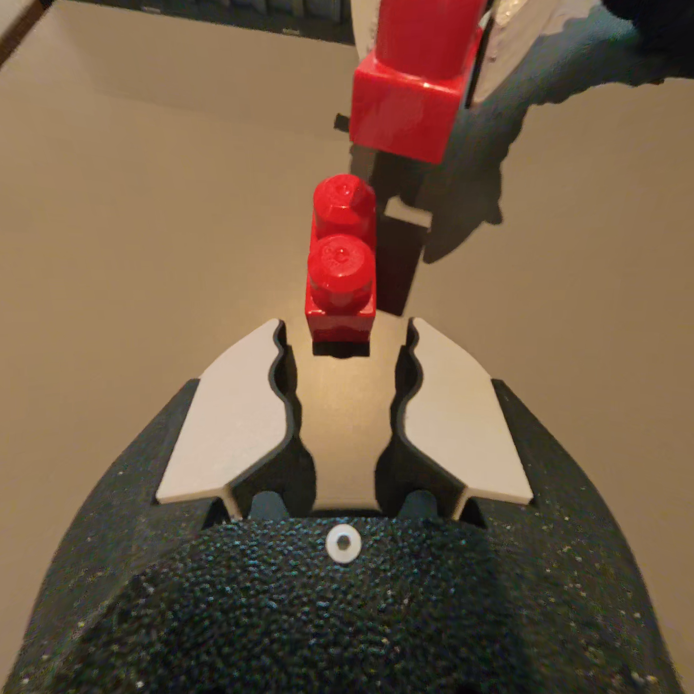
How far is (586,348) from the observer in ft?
0.538

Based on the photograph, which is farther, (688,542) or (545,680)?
(688,542)

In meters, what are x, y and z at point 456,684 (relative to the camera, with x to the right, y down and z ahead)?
(0.014, 0.042, 0.036)

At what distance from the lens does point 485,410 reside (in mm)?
79

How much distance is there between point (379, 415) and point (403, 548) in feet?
0.336

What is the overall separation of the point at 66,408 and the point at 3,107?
0.238m

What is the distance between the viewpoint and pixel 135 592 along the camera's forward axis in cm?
4.4

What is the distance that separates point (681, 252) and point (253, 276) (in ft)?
0.884

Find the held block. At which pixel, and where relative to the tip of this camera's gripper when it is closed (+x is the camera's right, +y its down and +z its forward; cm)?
(405,108), offset (1.8, -5.8, -5.8)

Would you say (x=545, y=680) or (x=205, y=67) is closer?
(x=545, y=680)

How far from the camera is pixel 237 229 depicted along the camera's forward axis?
0.601 feet

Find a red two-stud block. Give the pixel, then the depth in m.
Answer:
(339, 262), 0.107 m

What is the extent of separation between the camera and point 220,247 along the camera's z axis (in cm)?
17.9

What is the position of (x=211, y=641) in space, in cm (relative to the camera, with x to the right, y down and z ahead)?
(-1.8, 4.0, 3.9)

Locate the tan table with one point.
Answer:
(150, 225)

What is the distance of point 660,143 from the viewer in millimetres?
215

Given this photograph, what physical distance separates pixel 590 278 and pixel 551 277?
2.4cm

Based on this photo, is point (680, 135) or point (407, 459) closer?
point (407, 459)

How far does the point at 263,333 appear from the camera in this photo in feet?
0.368

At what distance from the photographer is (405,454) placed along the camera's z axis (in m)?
0.070
